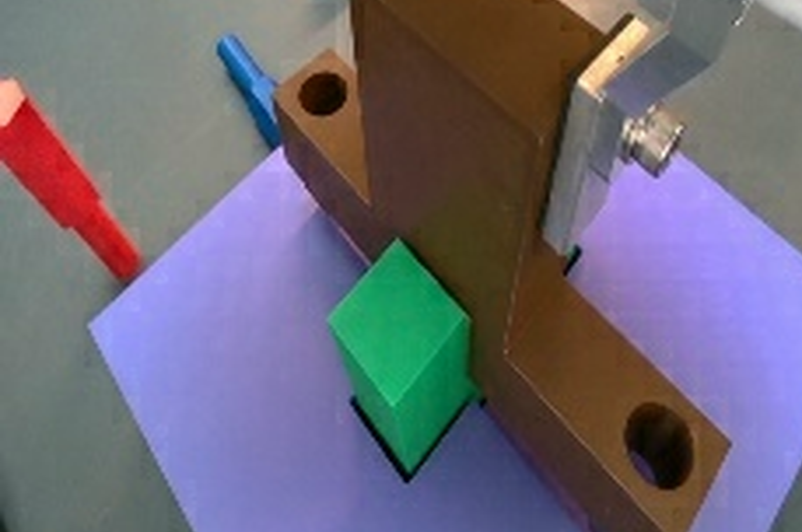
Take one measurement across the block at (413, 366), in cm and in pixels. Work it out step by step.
Actual size ≈ 5.6 cm
Edge pixels: (350, 295), (455, 413)
Size in pixels = sqrt((455 - 350)^2 + (413 - 295)^2) = 158 px
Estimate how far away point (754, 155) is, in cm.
31.7
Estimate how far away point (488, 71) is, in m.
0.124
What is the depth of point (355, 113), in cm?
22.2
